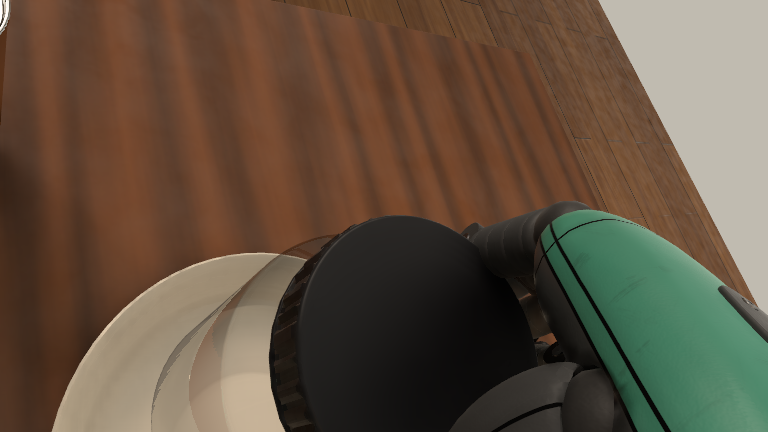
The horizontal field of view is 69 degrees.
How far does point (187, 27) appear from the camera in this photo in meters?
0.45

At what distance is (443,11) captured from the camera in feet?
7.13

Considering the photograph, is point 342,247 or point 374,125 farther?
point 374,125

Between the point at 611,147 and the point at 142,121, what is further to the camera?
the point at 611,147

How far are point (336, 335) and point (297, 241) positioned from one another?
293 mm

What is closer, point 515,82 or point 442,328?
point 442,328

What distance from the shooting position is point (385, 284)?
14.6 centimetres

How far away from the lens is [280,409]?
135 millimetres

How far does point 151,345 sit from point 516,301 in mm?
228

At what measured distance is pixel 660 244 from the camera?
0.12 metres

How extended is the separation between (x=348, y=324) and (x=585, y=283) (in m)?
0.06

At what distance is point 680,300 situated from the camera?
3.71 inches

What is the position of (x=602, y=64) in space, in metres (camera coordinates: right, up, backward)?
(1.069, 0.741, -2.760)

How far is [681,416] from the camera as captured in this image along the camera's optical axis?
0.251ft

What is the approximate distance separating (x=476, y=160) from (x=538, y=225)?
1.469ft

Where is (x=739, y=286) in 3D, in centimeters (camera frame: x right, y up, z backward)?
(159.4, -31.6, -253.0)

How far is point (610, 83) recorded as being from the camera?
2.72m

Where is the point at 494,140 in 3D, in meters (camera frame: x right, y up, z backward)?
(0.120, 0.082, -0.615)

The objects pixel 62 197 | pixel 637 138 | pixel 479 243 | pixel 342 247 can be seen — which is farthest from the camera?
pixel 637 138

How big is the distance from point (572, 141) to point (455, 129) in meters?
1.84

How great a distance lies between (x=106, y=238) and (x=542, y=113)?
525mm

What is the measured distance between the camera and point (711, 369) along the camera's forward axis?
80 mm

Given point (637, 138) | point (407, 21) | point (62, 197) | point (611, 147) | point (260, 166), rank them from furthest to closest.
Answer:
1. point (637, 138)
2. point (611, 147)
3. point (407, 21)
4. point (260, 166)
5. point (62, 197)
